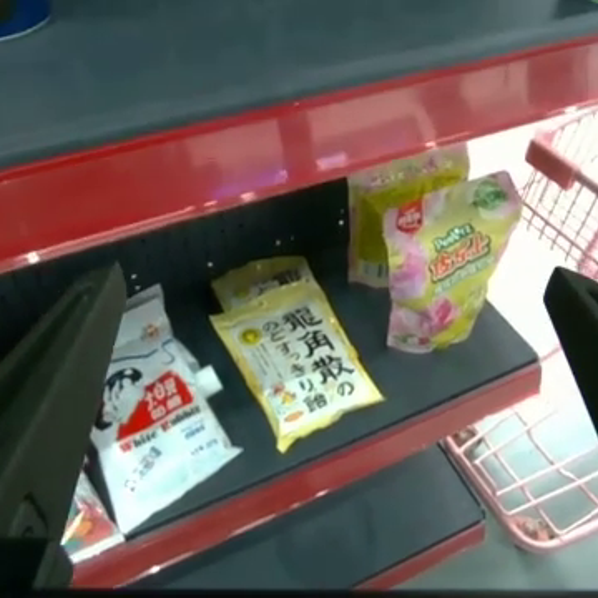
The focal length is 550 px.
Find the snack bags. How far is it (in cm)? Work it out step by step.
Pixel: (296, 374)
Opposite edges: (247, 384), (344, 333)
Size in pixels = √((344 - 247)² + (384 - 333)²) = 110 px
Actual size ≈ 13.1 cm
Distance from the camera = focal length × actual size / size in pixels = 550 × 13.1 / 110 = 65.5 cm
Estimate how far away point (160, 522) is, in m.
0.532
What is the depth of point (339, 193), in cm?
72.3
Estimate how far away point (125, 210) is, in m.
0.242
